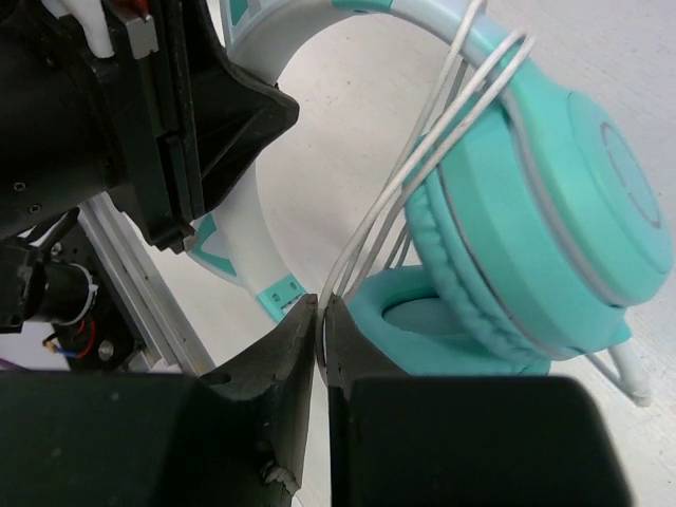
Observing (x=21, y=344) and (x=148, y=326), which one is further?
(x=21, y=344)

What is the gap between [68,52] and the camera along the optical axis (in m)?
0.10

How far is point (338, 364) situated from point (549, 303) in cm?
6.5

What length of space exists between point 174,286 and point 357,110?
0.801 ft

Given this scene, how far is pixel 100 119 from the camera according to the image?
0.372 feet

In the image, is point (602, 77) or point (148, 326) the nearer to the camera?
point (602, 77)

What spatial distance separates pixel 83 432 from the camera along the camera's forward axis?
1.24 inches

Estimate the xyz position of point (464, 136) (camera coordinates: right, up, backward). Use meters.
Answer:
(0.036, 0.035, -0.117)

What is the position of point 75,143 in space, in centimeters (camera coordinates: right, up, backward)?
(-7.3, 3.2, -11.3)

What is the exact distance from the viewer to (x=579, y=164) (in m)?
0.11

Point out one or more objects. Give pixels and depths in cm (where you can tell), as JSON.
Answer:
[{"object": "thin white cable", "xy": [448, 138]}, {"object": "teal ear cup", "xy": [570, 190], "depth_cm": 10.6}]

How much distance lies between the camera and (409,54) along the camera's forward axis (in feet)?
1.18

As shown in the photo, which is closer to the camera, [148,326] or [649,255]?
[649,255]

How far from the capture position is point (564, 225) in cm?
10.8

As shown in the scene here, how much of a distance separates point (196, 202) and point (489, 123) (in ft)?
0.36

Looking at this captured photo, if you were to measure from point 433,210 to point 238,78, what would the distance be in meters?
0.09

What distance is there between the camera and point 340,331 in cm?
10.9

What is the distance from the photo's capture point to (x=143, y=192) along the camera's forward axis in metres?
0.13
